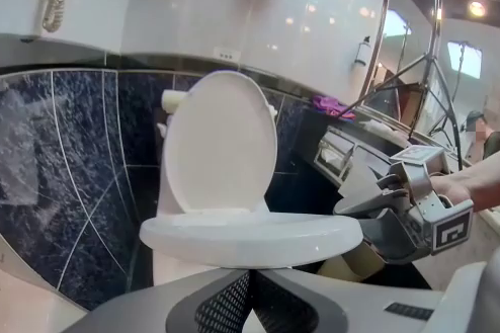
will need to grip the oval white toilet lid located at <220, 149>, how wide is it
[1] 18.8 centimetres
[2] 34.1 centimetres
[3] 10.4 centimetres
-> [2]
